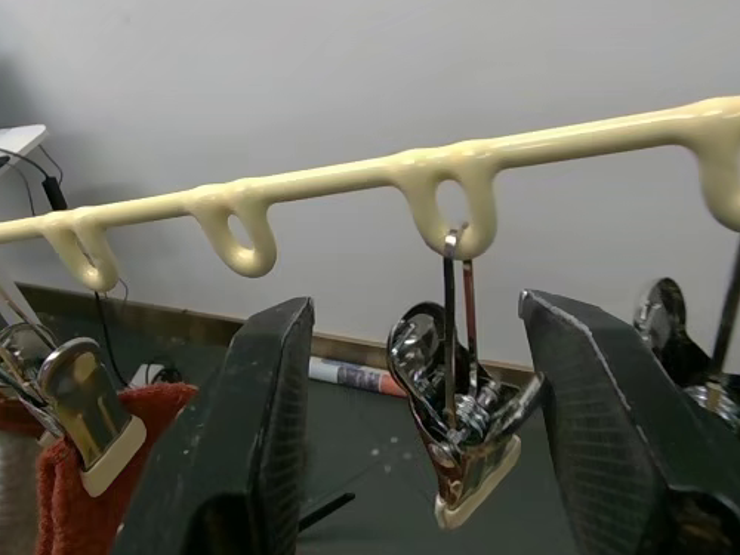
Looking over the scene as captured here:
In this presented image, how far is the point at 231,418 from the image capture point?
6.8 cm

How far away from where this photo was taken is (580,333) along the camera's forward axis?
8.1cm

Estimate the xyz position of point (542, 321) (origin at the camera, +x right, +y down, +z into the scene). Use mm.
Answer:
(29, 7, 96)

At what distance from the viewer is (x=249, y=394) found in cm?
7.1

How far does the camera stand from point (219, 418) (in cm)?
6.8

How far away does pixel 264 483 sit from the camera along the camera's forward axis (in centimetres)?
6.4

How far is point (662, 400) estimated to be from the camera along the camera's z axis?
67 millimetres

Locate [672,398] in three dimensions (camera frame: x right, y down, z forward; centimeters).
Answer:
(3.5, 1.4, 6.8)

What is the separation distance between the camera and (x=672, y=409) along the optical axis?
0.218ft

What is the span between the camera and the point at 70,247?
13.3cm

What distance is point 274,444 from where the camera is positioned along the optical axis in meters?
0.069
